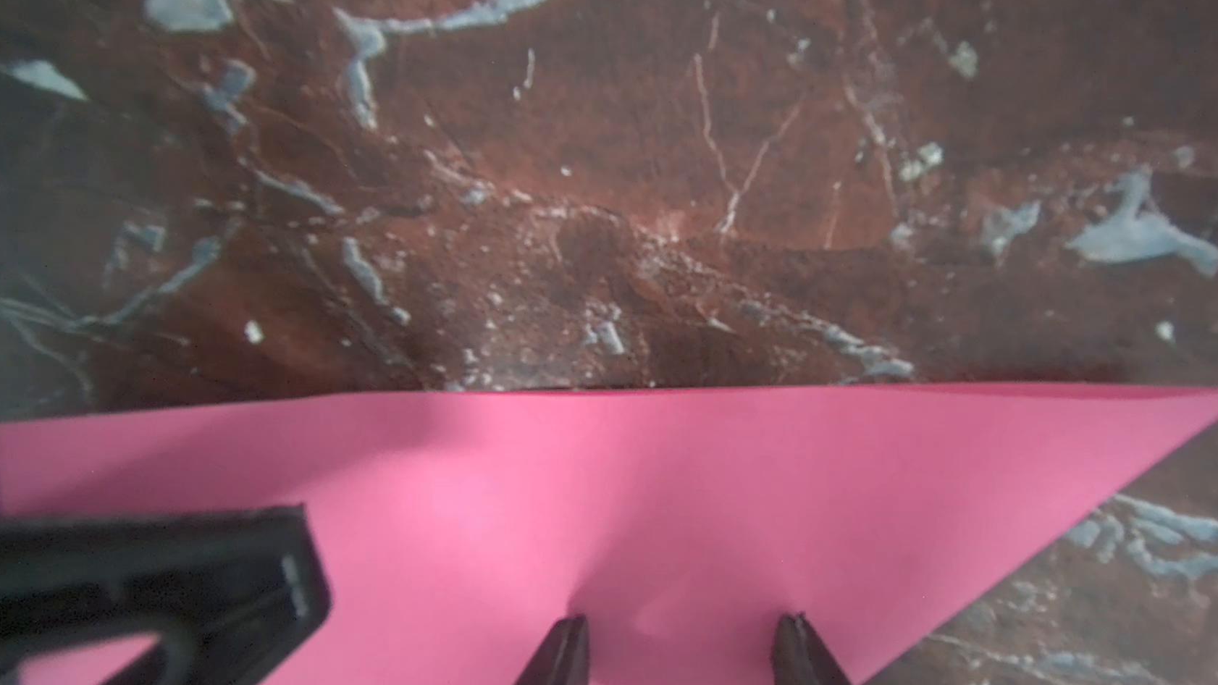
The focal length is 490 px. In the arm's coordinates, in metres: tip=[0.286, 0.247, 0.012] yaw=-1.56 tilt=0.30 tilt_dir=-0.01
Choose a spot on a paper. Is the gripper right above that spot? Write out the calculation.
Paper: pixel (683, 515)
Spot straight below the gripper: (680, 642)
Gap right in the image ≈ 0.000 m
Gap up in the image ≈ 0.025 m
Image right, in the arm's axes = (cos(yaw), sin(yaw)) = (cos(-1.56), sin(-1.56)) = (0.011, -1.000)
Image up, in the arm's axes = (-sin(yaw), cos(yaw)) = (1.000, 0.011)
Move = gap right × image right + gap up × image up = 0.000 × (0.011, -1.000) + 0.025 × (1.000, 0.011) = (0.025, 0.000) m
New position = tip + move = (0.286, 0.247) + (0.025, 0.000) = (0.311, 0.247) m
Length of the move = √(0.025² + 0.000²) = 0.025 m
Lined up (within 0.02 m)? 0.025 ≥ 0.02, so no
